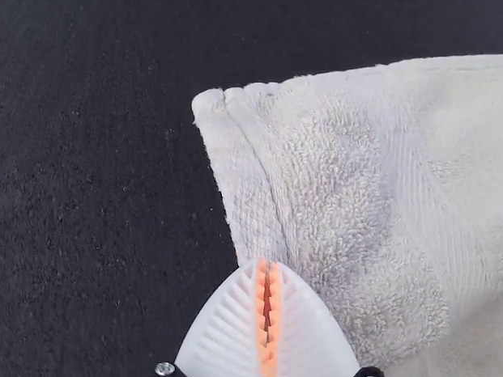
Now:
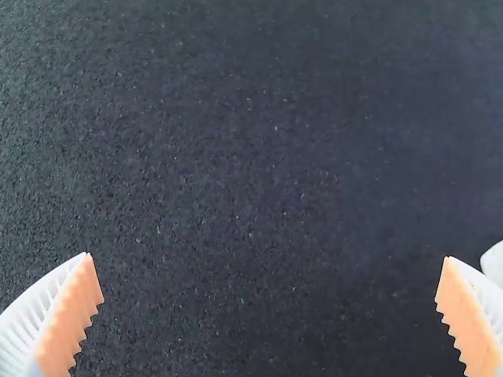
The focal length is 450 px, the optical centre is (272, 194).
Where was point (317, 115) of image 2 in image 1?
[105, 218]
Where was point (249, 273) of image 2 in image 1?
out of view
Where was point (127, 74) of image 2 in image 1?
out of view
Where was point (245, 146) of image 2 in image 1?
[31, 286]
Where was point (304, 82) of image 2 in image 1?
[86, 170]
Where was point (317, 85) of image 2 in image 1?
[102, 168]
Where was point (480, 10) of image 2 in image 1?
out of view
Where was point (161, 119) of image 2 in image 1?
out of view
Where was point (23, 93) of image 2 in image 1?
out of view
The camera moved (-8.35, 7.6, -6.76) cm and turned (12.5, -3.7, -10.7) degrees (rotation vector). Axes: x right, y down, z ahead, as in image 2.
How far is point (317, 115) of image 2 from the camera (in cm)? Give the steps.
Same point in image 1: (105, 218)
Lens distortion: too large to triangulate
Depth ≈ 23.3 cm
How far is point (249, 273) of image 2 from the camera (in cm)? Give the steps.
Same point in image 1: out of view, so can't triangulate
Depth ≈ 19.2 cm
